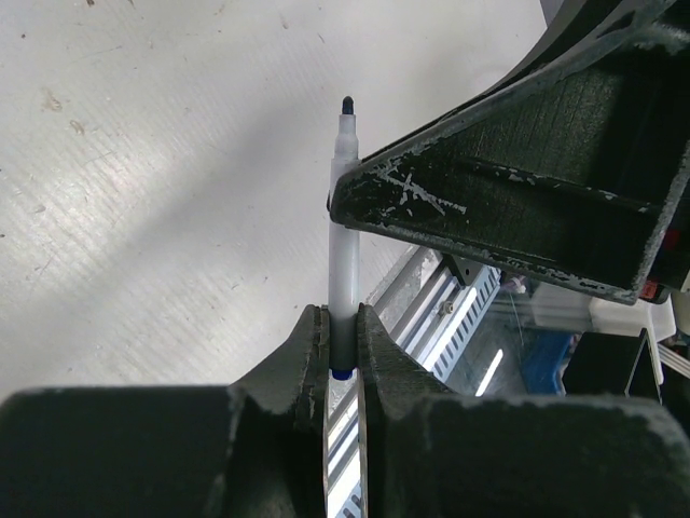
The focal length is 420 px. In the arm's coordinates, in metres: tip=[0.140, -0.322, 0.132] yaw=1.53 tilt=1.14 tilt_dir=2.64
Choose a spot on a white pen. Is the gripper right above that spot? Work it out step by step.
White pen: at (343, 240)
Going straight down, the gripper lands at: (204, 306)
Error right in the picture ~ -0.018 m, ignoring height (the point only appears right of the landing spot because of the viewpoint)
Error up in the picture ~ 0.023 m
Picture right, in the arm's axes = (cos(yaw), sin(yaw)) = (cos(1.53), sin(1.53)) = (0.041, 0.999)
Picture up, in the arm's axes = (-sin(yaw), cos(yaw)) = (-0.999, 0.041)
Move = error right * picture right + error up * picture up = -0.018 * (0.041, 0.999) + 0.023 * (-0.999, 0.041) = (-0.024, -0.017) m
Target = tip + move = (0.140, -0.322) + (-0.024, -0.017) = (0.116, -0.339) m
Length of the move = sqrt((-0.024)**2 + (-0.017)**2) = 0.029 m
Lined up (within 0.02 m)? 0.029 >= 0.02, so no
